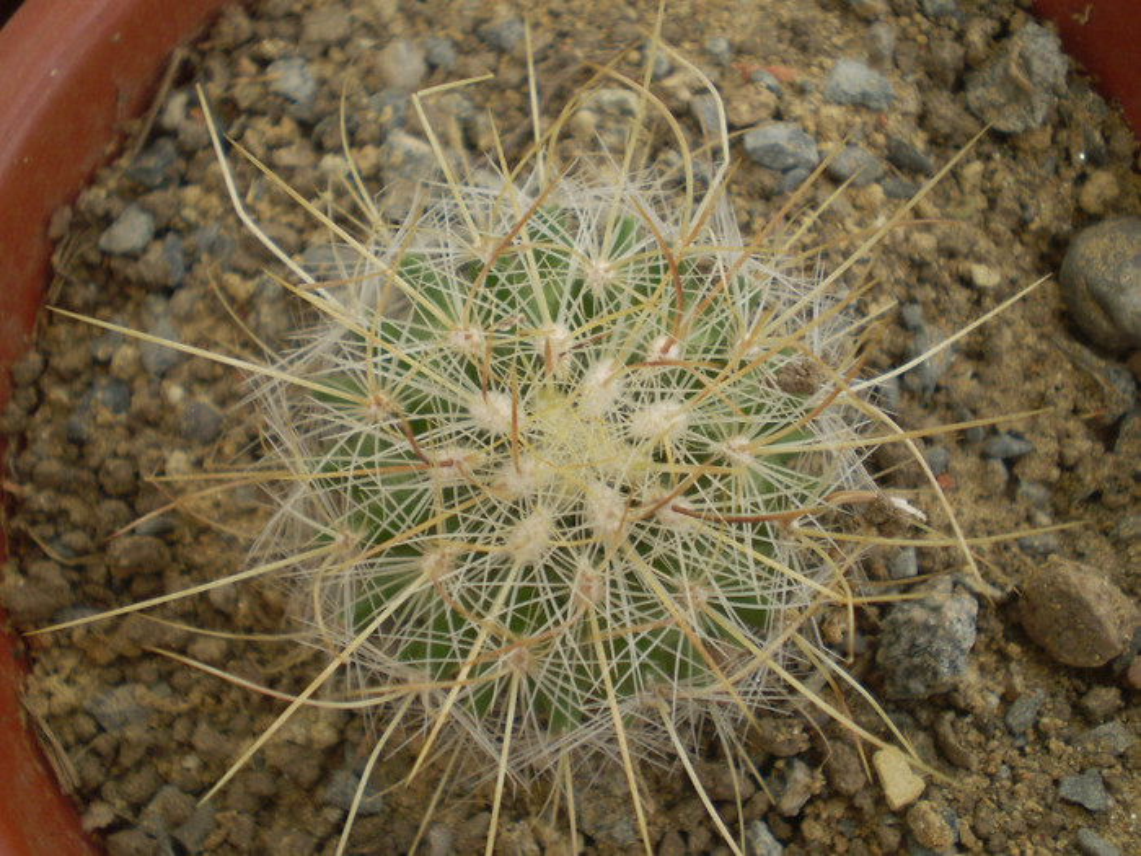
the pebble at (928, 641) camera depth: 13.1 cm.
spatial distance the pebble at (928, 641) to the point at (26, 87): 9.9 cm.
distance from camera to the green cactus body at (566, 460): 11.8 cm.
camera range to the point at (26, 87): 13.5 cm.
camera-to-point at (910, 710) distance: 13.7 cm.
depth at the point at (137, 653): 13.5 cm.
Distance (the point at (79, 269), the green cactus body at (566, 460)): 5.8 cm.
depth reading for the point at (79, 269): 14.3 cm.
